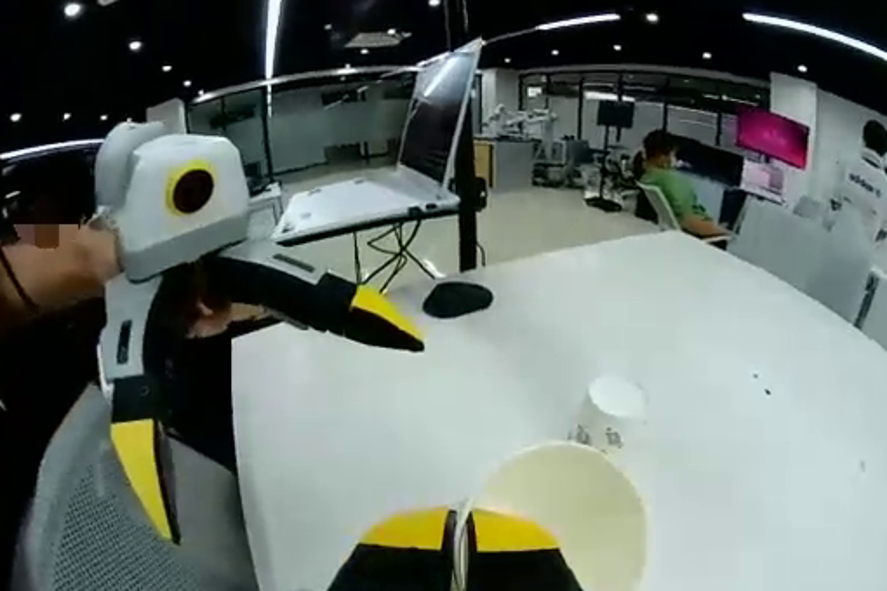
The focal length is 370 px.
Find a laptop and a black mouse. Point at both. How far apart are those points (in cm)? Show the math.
Laptop: at (416, 188), depth ≈ 56.9 cm
Black mouse: at (451, 301), depth ≈ 54.5 cm
Gap in the image plane ≈ 19.9 cm
Depth gap = 56.9 - 54.5 = 2.4 cm
Straight-line distance = √(gap in the image plane² + depth gap²) = √(19.9² + 2.4²) = 20.0 cm
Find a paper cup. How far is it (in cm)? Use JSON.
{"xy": [564, 485], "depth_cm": 12.3}
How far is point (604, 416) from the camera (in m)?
0.253
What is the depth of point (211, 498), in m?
0.248
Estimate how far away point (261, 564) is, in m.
0.218
